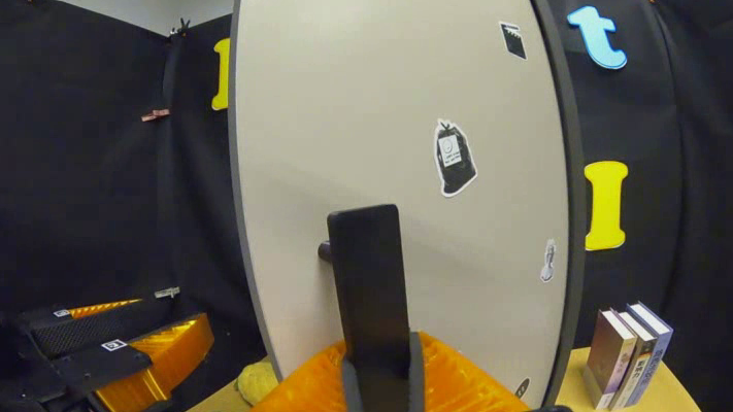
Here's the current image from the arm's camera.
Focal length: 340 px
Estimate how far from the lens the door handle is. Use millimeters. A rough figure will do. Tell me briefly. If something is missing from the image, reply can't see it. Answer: Around 129 millimeters.
